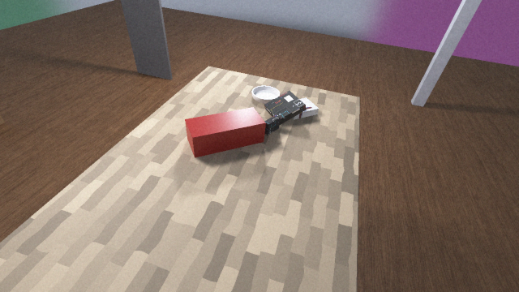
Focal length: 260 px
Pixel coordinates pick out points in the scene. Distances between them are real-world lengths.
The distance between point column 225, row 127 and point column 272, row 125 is 16.0 centimeters.
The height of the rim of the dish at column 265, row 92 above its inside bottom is 1.6 centimeters.
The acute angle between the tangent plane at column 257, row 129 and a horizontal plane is 89°.
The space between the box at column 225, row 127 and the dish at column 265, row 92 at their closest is 14.3 centimeters.
